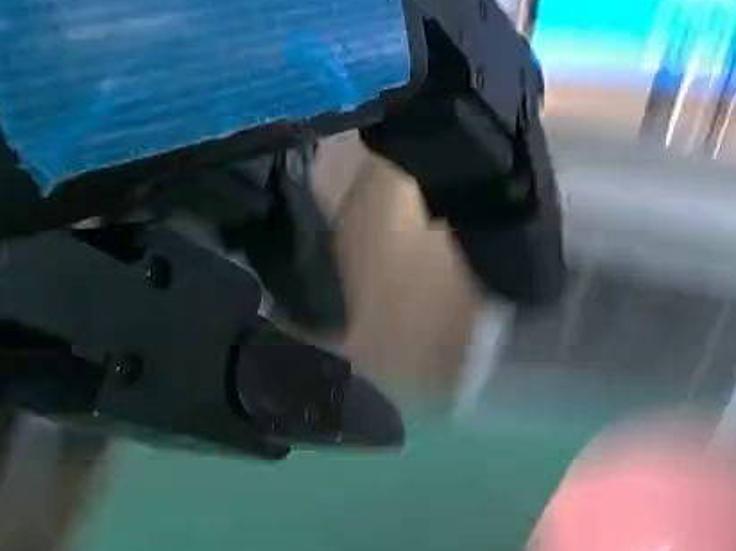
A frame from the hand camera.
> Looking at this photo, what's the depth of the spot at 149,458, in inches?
17.4in
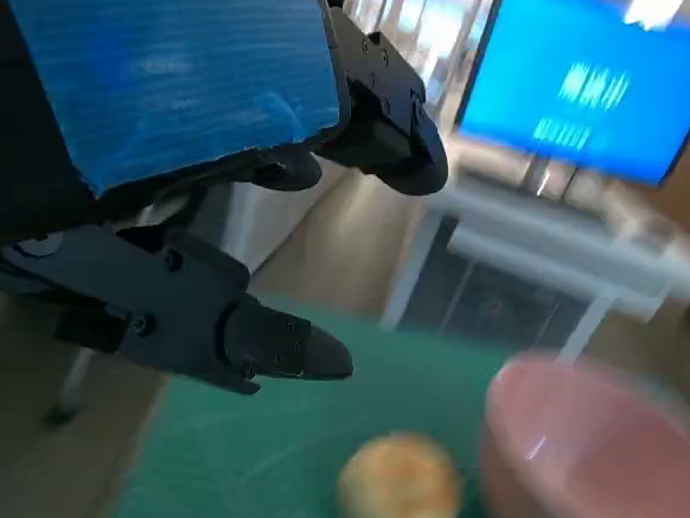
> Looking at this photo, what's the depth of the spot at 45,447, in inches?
42.2in
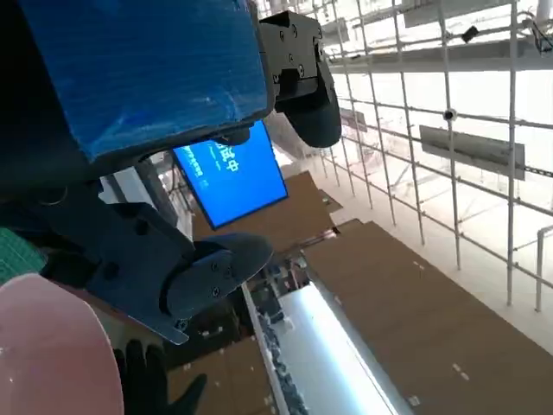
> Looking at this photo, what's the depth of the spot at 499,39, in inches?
93.6in
